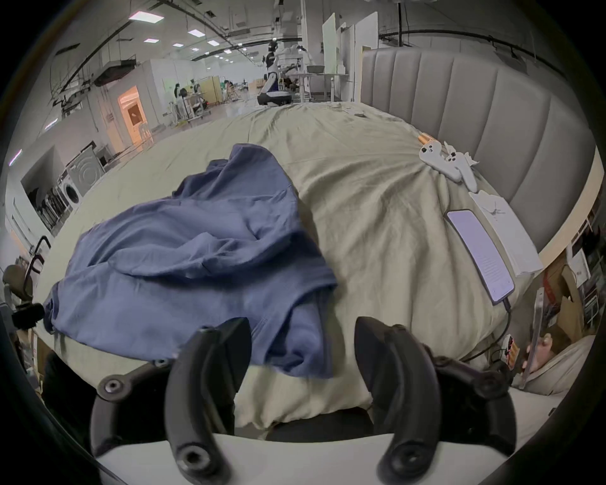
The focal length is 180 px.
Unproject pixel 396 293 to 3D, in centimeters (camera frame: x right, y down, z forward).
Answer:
(9.6, 5.2, 16.4)

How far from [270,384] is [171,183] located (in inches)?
17.16

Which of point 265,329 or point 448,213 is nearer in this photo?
point 265,329

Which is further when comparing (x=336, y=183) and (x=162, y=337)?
(x=336, y=183)

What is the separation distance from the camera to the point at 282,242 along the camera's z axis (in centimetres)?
17.5

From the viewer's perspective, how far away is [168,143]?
62.6 cm

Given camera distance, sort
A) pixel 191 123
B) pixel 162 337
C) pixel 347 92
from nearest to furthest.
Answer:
pixel 162 337
pixel 347 92
pixel 191 123

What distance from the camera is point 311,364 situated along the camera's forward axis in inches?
4.67

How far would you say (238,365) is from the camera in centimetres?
7.9

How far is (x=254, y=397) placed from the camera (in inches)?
4.41

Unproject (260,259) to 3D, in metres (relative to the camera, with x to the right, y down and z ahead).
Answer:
(-0.041, 0.016, 0.167)

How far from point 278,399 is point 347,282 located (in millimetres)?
129

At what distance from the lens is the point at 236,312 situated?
0.155 m

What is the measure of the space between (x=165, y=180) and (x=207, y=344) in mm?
463

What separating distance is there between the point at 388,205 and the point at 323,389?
244mm

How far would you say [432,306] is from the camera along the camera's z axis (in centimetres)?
15.0

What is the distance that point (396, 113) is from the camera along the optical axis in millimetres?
567

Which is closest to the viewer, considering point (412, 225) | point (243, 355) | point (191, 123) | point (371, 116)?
point (243, 355)

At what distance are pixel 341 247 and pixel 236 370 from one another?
16.2 cm

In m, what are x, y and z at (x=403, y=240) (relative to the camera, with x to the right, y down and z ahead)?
(0.126, -0.002, 0.203)

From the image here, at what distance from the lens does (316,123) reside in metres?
0.499

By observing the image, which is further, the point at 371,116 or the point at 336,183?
the point at 371,116

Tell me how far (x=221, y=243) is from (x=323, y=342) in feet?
0.465
